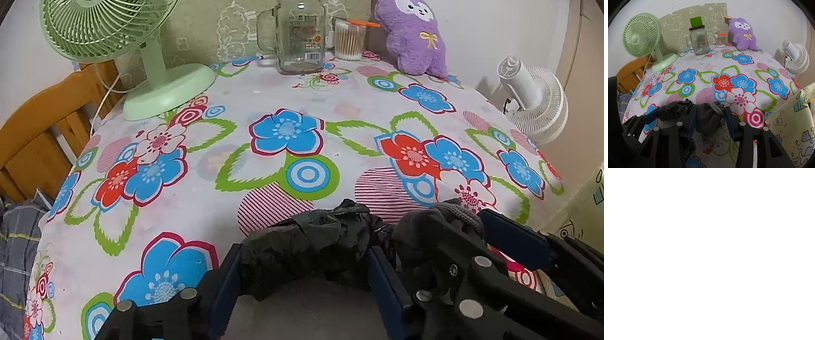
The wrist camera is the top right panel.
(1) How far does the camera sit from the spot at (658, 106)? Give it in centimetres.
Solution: 18.5 cm
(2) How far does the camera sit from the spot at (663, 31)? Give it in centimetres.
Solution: 33.2 cm
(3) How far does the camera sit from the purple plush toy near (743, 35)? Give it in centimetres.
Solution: 29.5 cm
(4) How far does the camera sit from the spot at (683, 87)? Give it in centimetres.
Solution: 21.9 cm
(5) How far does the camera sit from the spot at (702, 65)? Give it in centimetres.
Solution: 28.2 cm
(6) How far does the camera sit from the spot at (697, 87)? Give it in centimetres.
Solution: 21.0 cm
